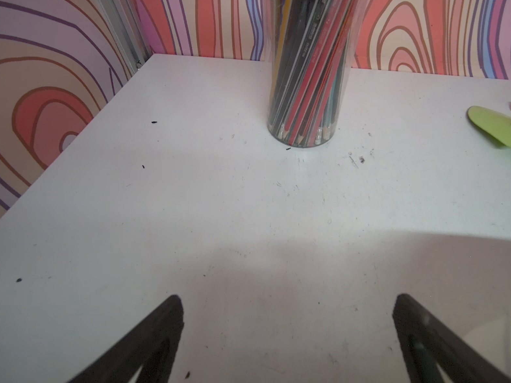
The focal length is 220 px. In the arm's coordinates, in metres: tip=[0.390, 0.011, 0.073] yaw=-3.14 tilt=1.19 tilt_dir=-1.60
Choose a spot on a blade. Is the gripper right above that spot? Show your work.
Blade: at (502, 126)
Where the gripper would land: (281, 334)
Offset right in the image ≈ 0.262 m
Offset up in the image ≈ 0.197 m
Image right, in the arm's axes = (cos(yaw), sin(yaw)) = (cos(-3.14), sin(-3.14)) = (-1.000, -0.002)
Image up, in the arm's axes = (-sin(yaw), cos(yaw)) = (0.002, -1.000)
Move = offset right * image right + offset up * image up = 0.262 * (-1.000, -0.002) + 0.197 * (0.002, -1.000) = (-0.262, -0.198) m
Goal = tip + move = (0.390, 0.011) + (-0.262, -0.198) = (0.128, -0.187) m
Distance to move = sqrt((-0.262)^2 + (-0.198)^2) = 0.328 m
Lined up (within 0.02 m)? 0.328 >= 0.02, so no
